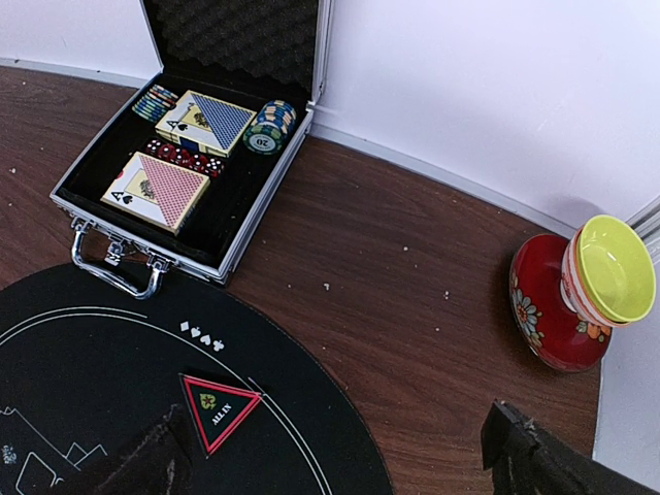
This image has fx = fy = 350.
sensor-to-blue-lattice card pack near x=206, y=121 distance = 33 cm
depth reading for the red-edged triangle near x=219, y=409 = 24 cm
the spot at pixel x=249, y=401 vs the red-lattice card pack near x=155, y=191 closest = the spot at pixel x=249, y=401
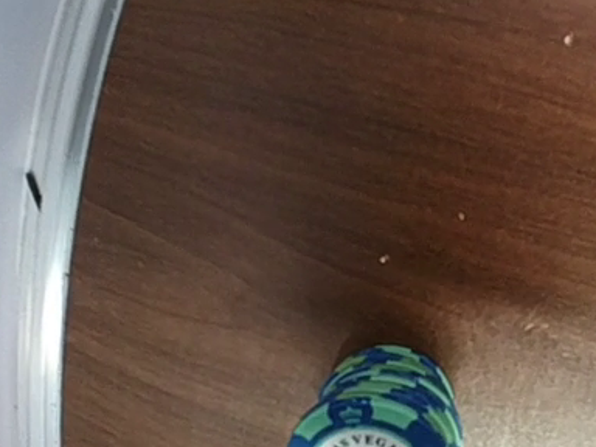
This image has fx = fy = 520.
sensor-to-spot at pixel x=289, y=0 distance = 16 cm
depth reading for the spot at pixel x=140, y=320 = 18 cm
the spot at pixel x=516, y=162 vs the spot at pixel x=128, y=246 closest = the spot at pixel x=516, y=162
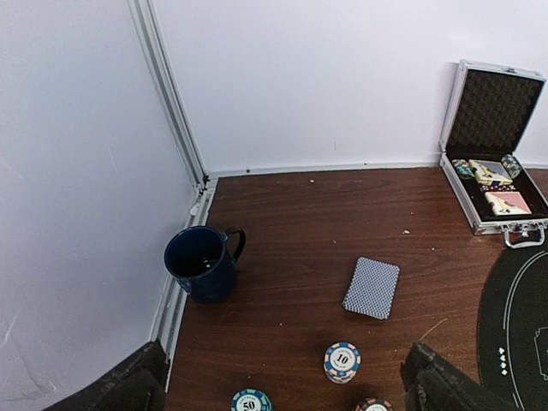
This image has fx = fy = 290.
sensor-to-spot at pixel x=139, y=329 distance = 40 cm
depth reading for the white chip near x=342, y=360 = 29 cm
the spot at pixel x=220, y=106 vs the spot at pixel x=306, y=398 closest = the spot at pixel x=306, y=398
